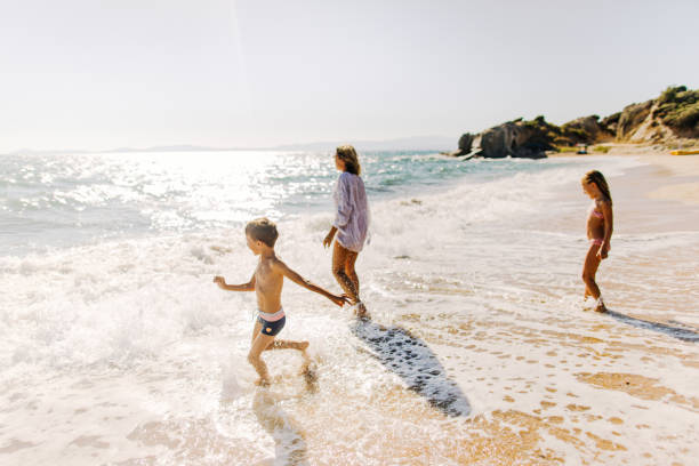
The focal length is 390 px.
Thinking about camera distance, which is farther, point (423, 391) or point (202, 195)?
point (202, 195)

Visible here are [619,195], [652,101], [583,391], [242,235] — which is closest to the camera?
[583,391]

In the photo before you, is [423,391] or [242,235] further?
[242,235]

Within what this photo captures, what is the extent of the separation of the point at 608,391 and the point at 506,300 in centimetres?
218

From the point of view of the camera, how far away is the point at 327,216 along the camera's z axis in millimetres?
12875

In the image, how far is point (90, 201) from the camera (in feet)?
63.1

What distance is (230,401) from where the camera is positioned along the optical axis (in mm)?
3088

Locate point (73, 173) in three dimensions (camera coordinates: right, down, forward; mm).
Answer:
(-29312, -6372, 41844)

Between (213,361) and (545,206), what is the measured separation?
13.4 m

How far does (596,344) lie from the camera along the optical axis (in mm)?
3762

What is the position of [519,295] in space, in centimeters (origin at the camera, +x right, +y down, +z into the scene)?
(229, 84, 532)

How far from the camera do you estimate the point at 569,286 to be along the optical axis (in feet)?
18.4

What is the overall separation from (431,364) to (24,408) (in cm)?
333

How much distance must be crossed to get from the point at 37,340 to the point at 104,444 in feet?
7.10

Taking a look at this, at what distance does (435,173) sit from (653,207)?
32192 millimetres

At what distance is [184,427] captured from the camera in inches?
110

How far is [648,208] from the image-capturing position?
11367mm

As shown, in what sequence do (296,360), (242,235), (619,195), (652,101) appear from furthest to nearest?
(652,101)
(619,195)
(242,235)
(296,360)

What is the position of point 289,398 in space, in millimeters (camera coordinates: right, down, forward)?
(-473, 1302, 3107)

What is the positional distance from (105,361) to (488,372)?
142 inches

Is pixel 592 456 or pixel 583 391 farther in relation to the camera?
pixel 583 391

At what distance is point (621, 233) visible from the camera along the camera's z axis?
337 inches

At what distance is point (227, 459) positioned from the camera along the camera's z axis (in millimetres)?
2445
